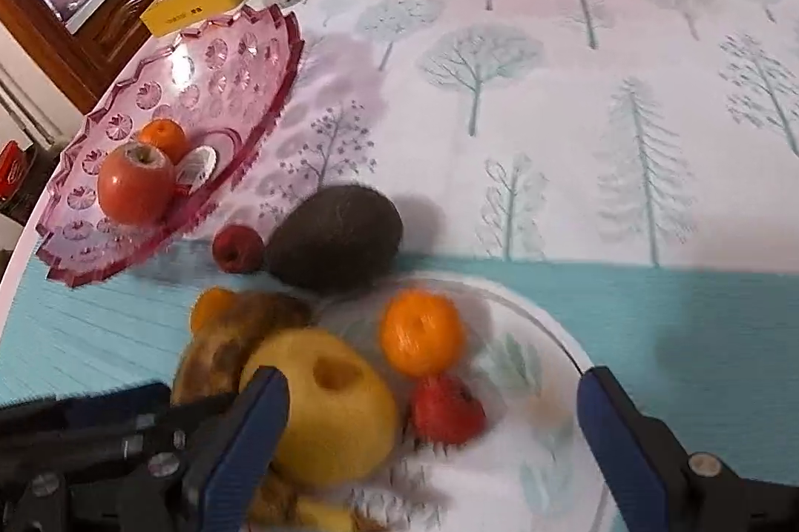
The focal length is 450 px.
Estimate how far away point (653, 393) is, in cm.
18.9
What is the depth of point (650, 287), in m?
0.215
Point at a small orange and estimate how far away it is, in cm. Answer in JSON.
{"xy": [421, 333], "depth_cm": 19.8}
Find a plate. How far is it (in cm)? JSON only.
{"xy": [503, 520], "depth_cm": 17.9}
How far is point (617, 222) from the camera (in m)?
0.237
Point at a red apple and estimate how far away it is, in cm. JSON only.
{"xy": [136, 179], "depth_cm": 28.4}
